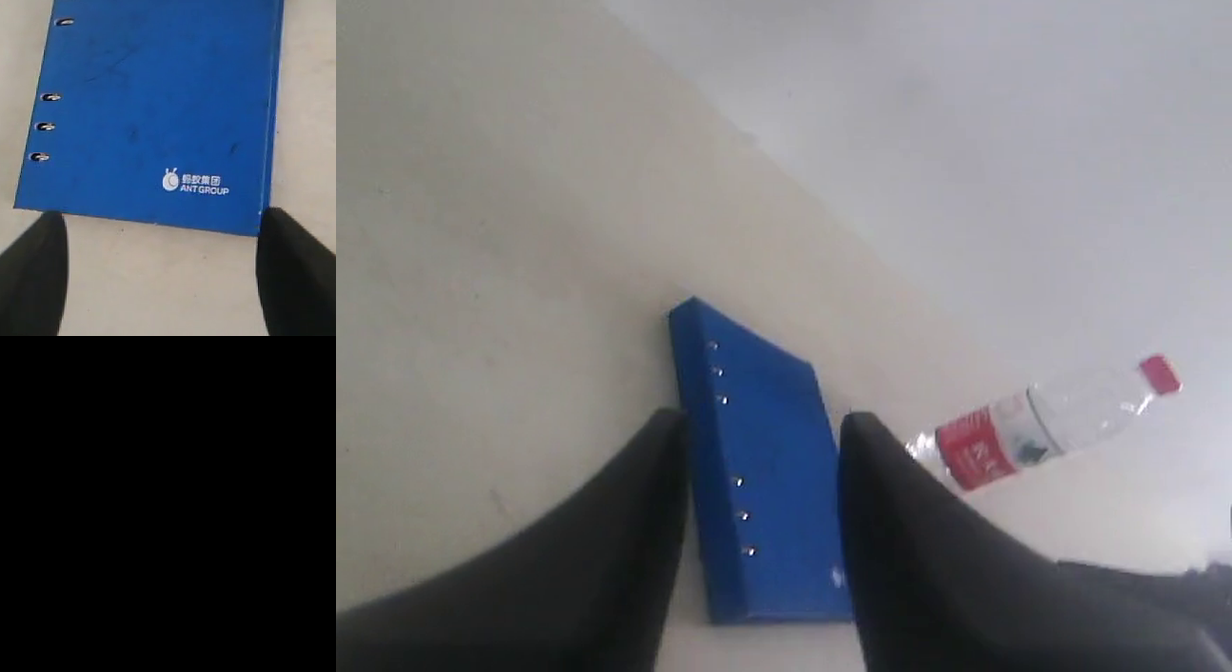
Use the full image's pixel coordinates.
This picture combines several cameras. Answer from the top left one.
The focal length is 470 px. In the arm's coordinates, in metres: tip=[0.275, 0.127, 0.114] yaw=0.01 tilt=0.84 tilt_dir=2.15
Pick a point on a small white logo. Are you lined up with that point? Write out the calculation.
Small white logo: at (196, 183)
Going straight down, the gripper lands at: (290, 258)
Gap right in the image ≈ -0.039 m
Gap up in the image ≈ 0.035 m
Image right, in the arm's axes = (cos(yaw), sin(yaw)) = (cos(0.01), sin(0.01)) = (1.000, 0.010)
Image up, in the arm's axes = (-sin(yaw), cos(yaw)) = (-0.010, 1.000)
Move = gap right · image right + gap up · image up = -0.039 · (1.000, 0.010) + 0.035 · (-0.010, 1.000) = (-0.039, 0.035) m
Goal = tip + move = (0.275, 0.127) + (-0.039, 0.035) = (0.236, 0.162) m
Distance to move = √((-0.039)² + 0.035²) = 0.052 m
Lined up (within 0.02 m)? 0.052 ≥ 0.02, so no
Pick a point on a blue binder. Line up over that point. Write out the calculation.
Blue binder: at (163, 71)
Going straight down, the gripper lands at: (290, 258)
Gap right in the image ≈ -0.058 m
Gap up in the image ≈ 0.100 m
Image right, in the arm's axes = (cos(yaw), sin(yaw)) = (cos(0.01), sin(0.01)) = (1.000, 0.010)
Image up, in the arm's axes = (-sin(yaw), cos(yaw)) = (-0.010, 1.000)
Move = gap right · image right + gap up · image up = -0.058 · (1.000, 0.010) + 0.100 · (-0.010, 1.000) = (-0.059, 0.099) m
Goal = tip + move = (0.275, 0.127) + (-0.059, 0.099) = (0.216, 0.226) m
Distance to move = √((-0.059)² + 0.099²) = 0.115 m
Lined up to begin with (within 0.02 m)? 0.115 ≥ 0.02, so no
